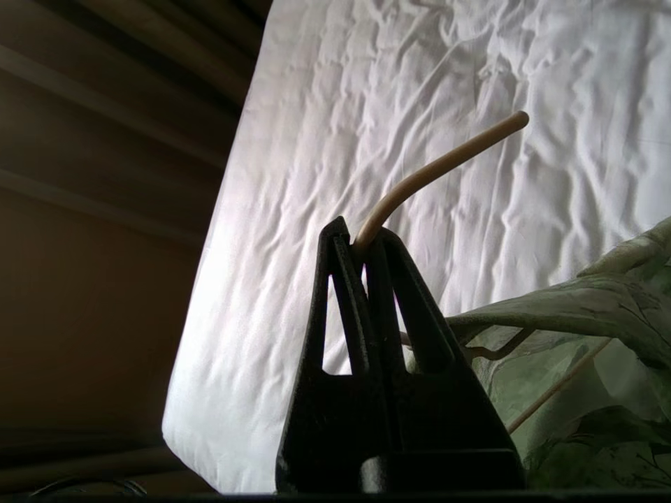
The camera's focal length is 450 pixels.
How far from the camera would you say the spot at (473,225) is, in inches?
21.3
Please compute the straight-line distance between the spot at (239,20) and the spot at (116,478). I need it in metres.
1.530
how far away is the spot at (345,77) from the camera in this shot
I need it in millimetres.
740
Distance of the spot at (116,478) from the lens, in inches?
53.5
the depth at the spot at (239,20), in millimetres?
1507
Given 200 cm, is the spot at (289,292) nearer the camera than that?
Yes
